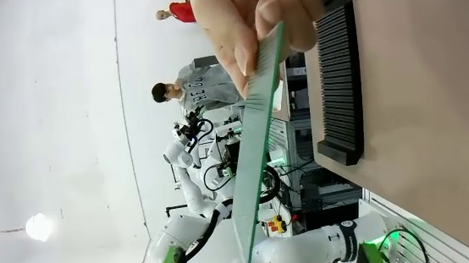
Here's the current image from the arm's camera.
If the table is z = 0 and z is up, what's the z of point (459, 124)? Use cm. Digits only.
0.0
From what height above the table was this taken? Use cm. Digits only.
37.4
